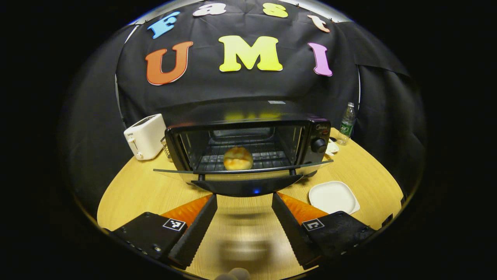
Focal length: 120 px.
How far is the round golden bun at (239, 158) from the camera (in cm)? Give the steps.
Real span ≈ 5.8 cm
Endpoints: (223, 158), (252, 158)
Span in pixels = 252 - 223 = 29 px
Depth = focal length * real span / span in pixels = 120 * 5.8 / 29 = 24.0 cm
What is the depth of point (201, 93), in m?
0.518
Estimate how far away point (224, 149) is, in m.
0.350
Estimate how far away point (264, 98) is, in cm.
56.8
